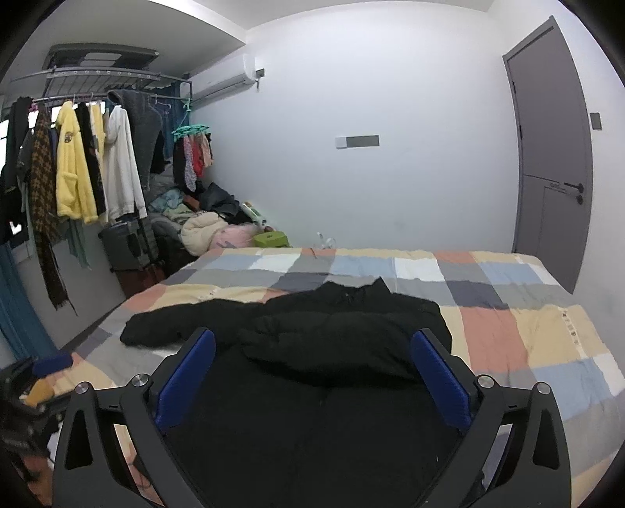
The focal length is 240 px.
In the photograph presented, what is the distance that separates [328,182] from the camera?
1897 millimetres

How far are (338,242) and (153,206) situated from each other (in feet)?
5.714

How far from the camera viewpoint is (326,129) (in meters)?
1.723

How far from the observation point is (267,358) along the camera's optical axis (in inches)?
16.91

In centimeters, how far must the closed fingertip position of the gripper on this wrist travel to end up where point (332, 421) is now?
28.3

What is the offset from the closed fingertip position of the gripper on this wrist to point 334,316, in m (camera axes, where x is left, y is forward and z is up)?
(-0.050, 0.381, -0.085)

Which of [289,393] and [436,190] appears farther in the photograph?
[436,190]

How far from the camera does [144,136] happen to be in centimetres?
115.0

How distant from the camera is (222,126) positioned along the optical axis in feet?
6.310

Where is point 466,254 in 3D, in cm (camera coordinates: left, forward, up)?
(-66.8, 87.3, 2.5)

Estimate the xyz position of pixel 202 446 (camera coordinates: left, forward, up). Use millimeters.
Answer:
(172, 267, -296)

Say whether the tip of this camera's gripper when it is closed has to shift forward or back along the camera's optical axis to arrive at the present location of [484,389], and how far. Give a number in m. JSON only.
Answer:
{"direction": "back", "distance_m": 0.071}

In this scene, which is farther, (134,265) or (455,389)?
(134,265)

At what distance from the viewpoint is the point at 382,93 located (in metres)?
1.469

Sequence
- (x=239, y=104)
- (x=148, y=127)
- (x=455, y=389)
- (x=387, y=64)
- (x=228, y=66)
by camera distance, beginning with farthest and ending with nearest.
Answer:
(x=239, y=104) → (x=228, y=66) → (x=387, y=64) → (x=148, y=127) → (x=455, y=389)

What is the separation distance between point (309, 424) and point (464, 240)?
1964 mm

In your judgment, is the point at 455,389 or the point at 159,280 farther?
the point at 159,280

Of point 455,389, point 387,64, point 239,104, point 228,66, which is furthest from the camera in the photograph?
point 239,104

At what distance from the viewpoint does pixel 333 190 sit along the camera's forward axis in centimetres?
191.3

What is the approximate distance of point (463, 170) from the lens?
1.512 metres

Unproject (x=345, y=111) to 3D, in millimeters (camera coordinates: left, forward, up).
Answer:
(-271, 1621, 1171)

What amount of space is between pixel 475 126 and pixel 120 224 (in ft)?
9.506

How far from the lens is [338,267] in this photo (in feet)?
3.104

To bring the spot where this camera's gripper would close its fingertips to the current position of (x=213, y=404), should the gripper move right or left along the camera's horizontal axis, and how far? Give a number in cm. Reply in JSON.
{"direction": "left", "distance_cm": 18.0}

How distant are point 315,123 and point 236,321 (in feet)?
5.651

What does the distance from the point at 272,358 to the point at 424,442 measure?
0.311 metres

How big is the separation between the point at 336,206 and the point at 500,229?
1470mm
